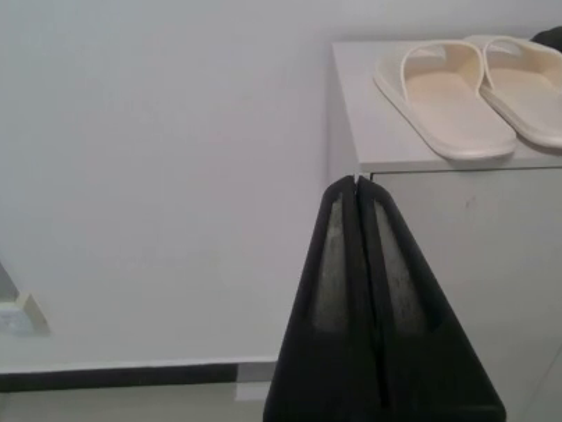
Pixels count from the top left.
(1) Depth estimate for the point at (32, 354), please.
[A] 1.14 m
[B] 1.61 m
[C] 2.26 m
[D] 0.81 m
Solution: D
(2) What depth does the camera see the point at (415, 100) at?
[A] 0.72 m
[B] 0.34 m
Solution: B
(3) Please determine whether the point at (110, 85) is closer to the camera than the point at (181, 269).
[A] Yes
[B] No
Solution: A
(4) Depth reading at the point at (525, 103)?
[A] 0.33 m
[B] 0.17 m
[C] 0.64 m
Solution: A
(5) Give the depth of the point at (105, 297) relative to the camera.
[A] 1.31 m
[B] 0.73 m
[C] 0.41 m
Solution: B
